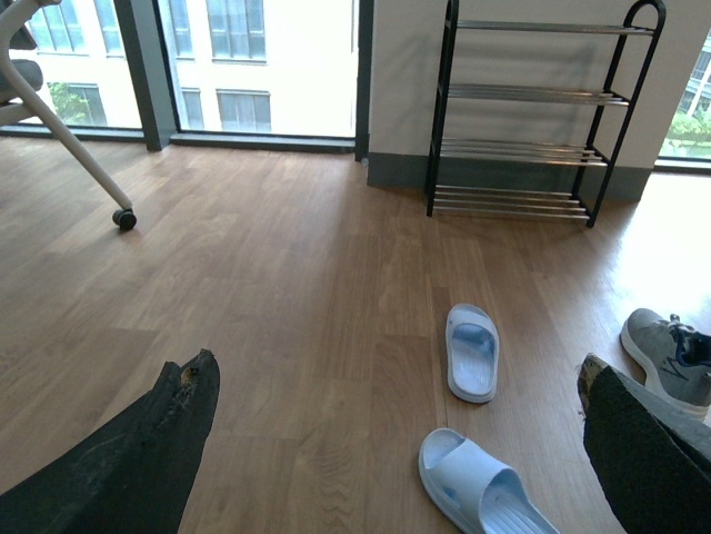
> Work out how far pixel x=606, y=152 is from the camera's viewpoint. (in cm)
141.6 centimeters
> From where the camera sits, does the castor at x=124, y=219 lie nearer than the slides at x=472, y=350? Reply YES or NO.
NO
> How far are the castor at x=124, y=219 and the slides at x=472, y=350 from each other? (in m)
0.996 meters
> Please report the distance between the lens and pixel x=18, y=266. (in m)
1.083 meters
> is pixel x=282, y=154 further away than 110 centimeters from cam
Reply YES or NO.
YES
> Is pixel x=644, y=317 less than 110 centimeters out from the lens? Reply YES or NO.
YES
